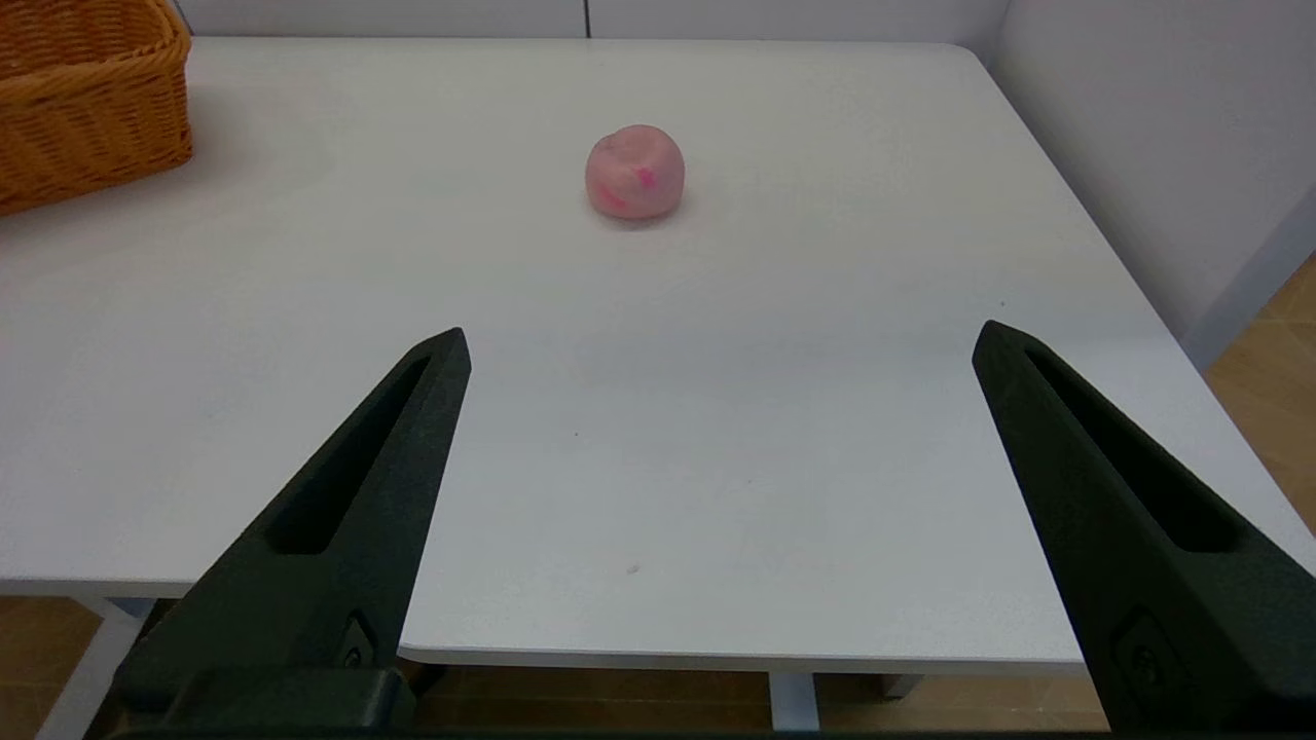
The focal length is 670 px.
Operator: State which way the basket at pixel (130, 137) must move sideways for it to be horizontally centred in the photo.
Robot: Right.
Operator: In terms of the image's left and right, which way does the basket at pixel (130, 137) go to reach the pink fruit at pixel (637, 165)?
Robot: Right.
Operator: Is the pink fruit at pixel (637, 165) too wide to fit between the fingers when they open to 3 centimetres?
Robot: Yes.
